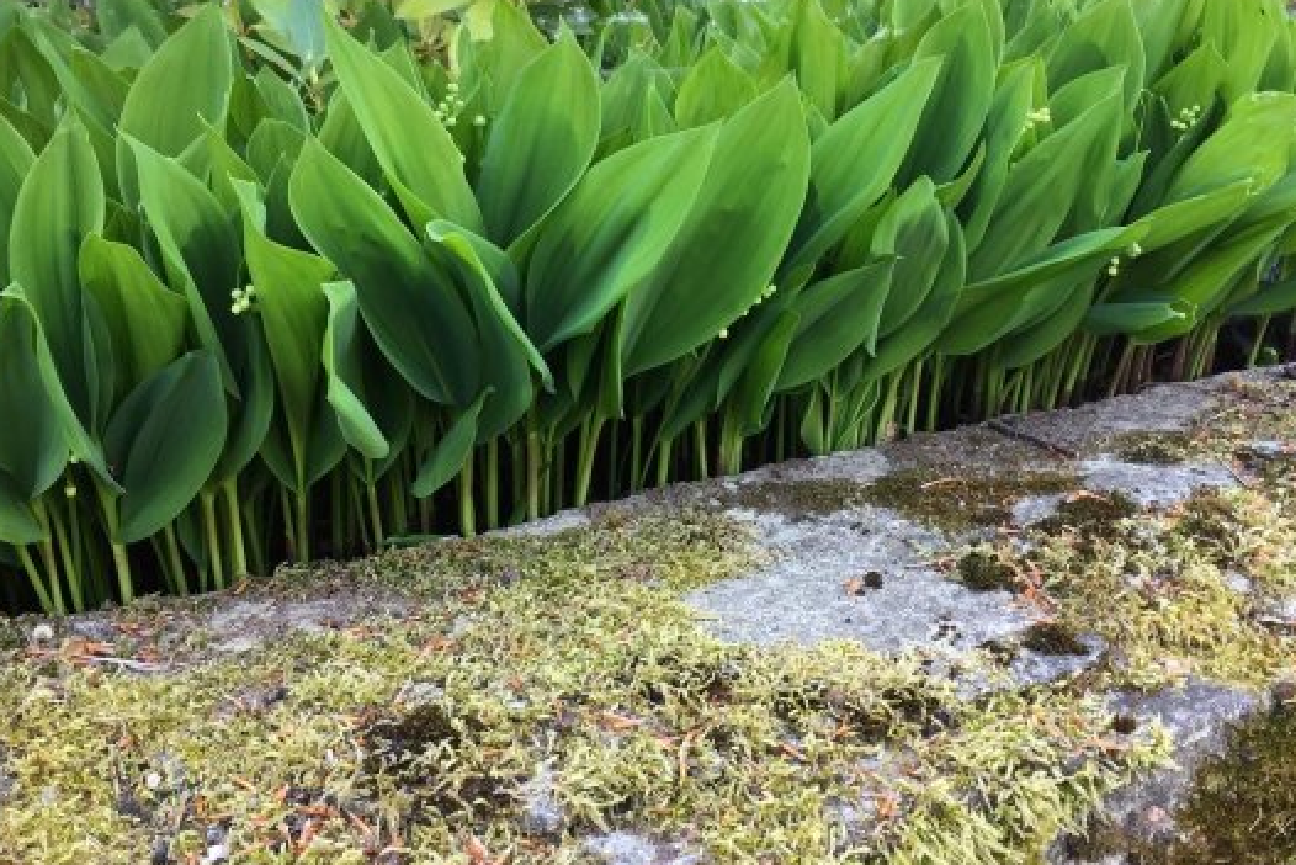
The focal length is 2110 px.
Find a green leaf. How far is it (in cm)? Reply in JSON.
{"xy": [725, 235], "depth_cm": 121.0}
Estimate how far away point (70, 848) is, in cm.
97.3
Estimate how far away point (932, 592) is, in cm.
117.8
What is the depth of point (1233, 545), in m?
1.229
